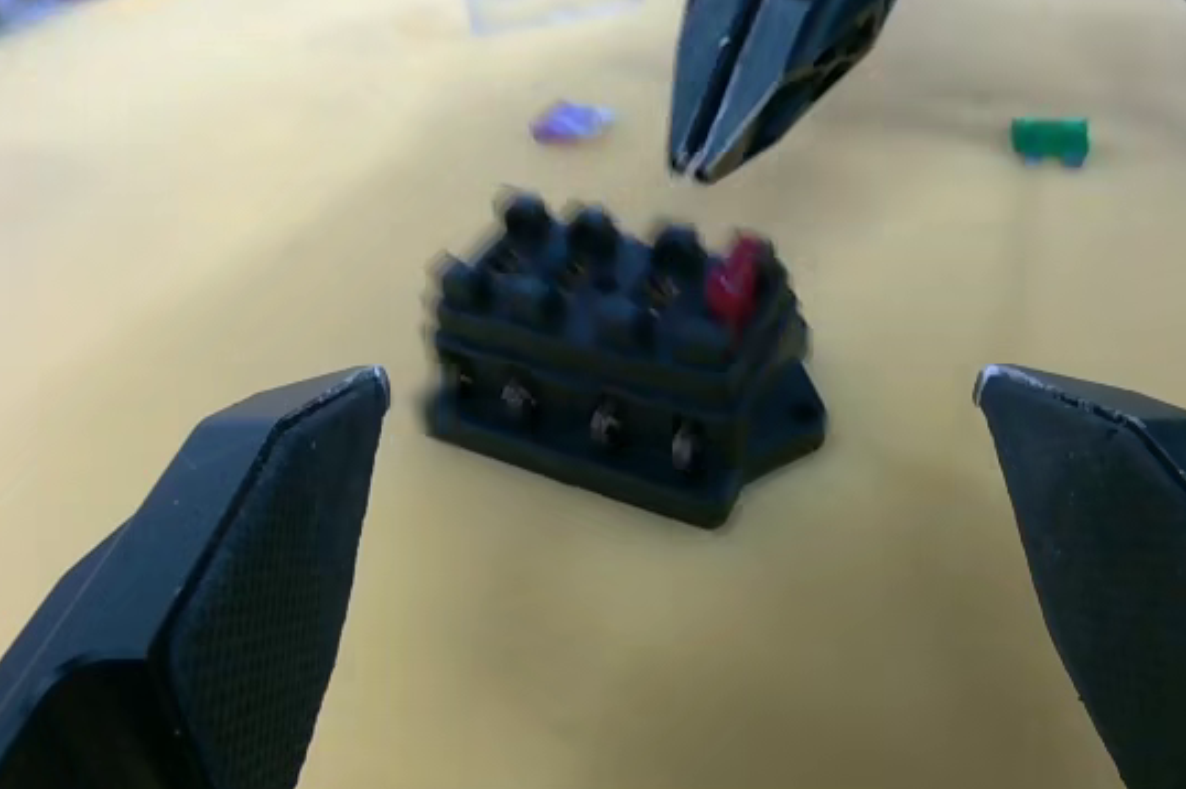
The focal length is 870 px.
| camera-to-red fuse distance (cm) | 14.6 |
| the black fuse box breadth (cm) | 4.8 |
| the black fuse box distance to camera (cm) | 15.0 |
